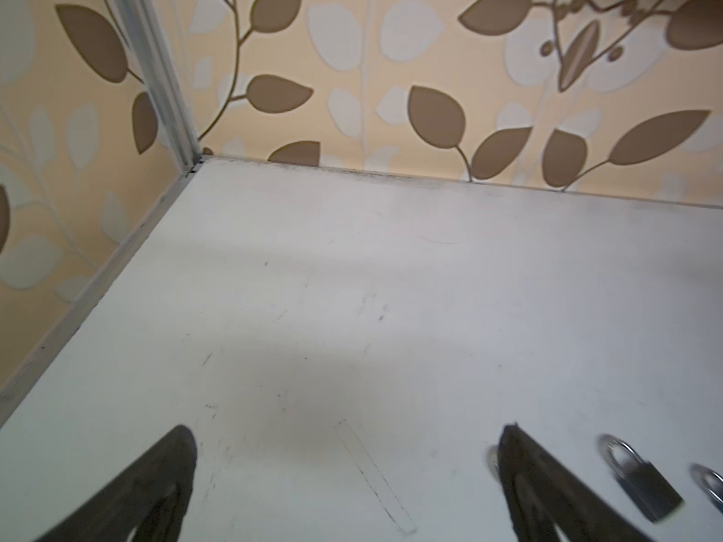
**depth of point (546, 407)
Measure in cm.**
Close to 28.9 centimetres.

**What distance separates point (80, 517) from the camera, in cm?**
5.9 centimetres from the camera.

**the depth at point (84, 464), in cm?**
23.3 centimetres.

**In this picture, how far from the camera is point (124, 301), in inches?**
About 13.0 inches from the camera.

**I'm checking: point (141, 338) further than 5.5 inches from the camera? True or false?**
true

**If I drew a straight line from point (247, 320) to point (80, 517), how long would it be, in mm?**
Approximately 275 millimetres.

